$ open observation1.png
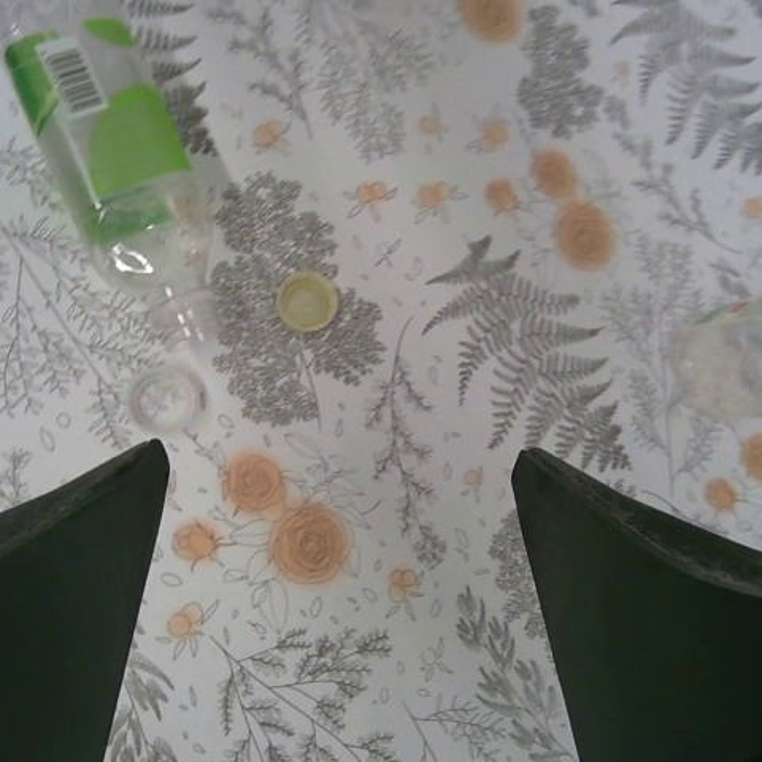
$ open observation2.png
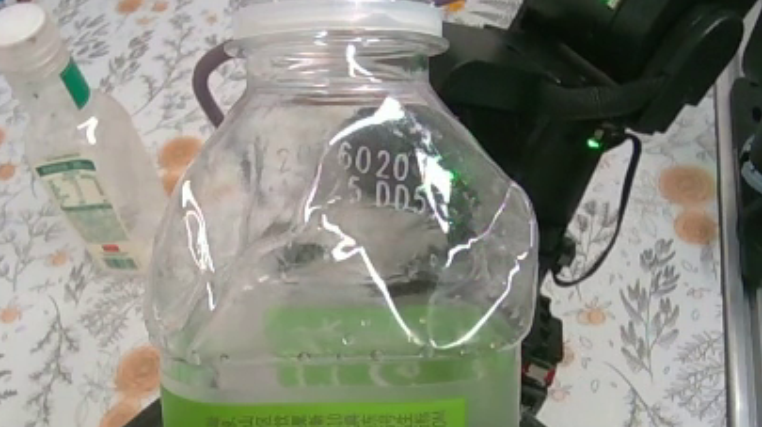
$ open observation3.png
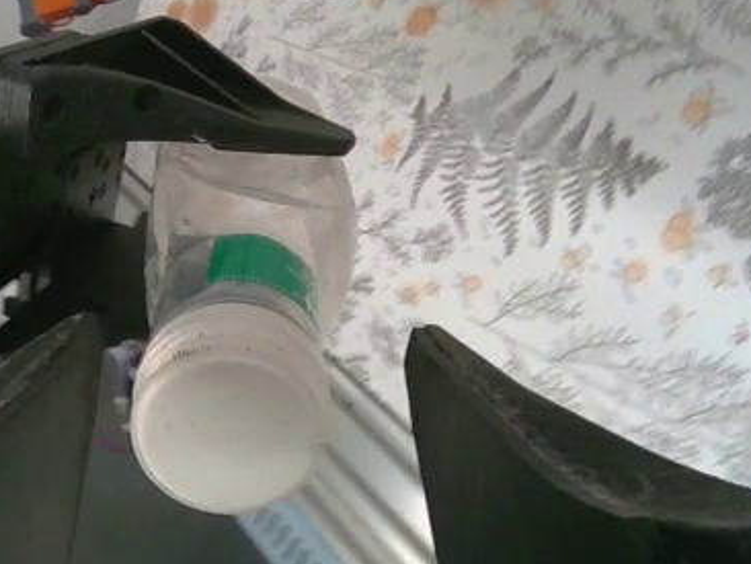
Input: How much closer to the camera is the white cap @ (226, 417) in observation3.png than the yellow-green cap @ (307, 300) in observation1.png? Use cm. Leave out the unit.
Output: 17
